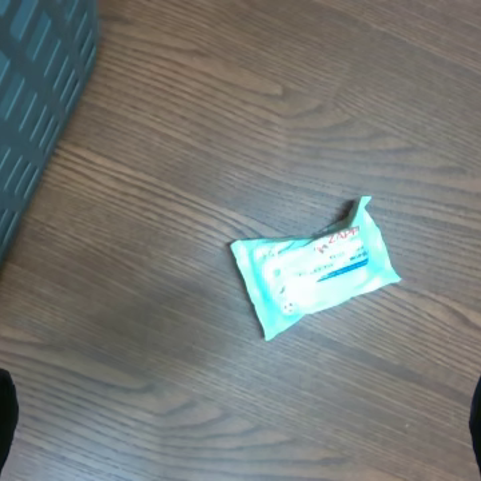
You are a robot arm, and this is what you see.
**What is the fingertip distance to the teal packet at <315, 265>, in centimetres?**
26.3

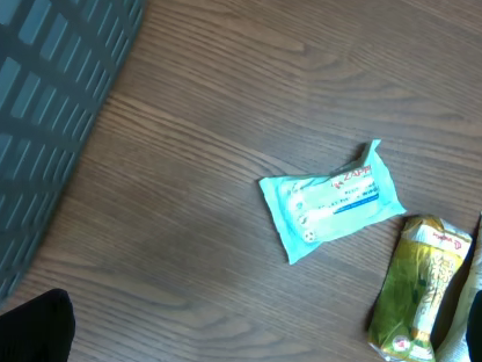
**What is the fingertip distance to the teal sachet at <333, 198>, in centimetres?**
26.1

